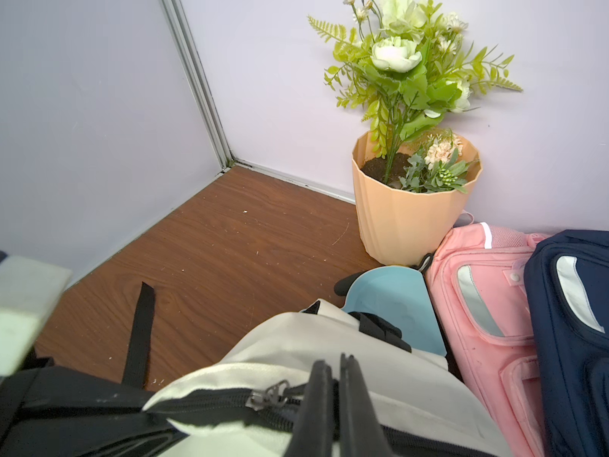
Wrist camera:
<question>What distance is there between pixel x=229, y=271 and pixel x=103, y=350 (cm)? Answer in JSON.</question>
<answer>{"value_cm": 21.7}</answer>
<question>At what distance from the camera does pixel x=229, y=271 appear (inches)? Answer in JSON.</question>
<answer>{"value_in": 20.0}</answer>
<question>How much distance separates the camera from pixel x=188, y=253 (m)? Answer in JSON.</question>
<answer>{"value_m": 0.549}</answer>
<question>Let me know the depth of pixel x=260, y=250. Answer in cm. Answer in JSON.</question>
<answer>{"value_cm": 53.9}</answer>
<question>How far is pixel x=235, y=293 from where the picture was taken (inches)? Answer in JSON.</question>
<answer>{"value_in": 18.7}</answer>
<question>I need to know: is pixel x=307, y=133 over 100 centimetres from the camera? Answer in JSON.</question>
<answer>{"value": false}</answer>
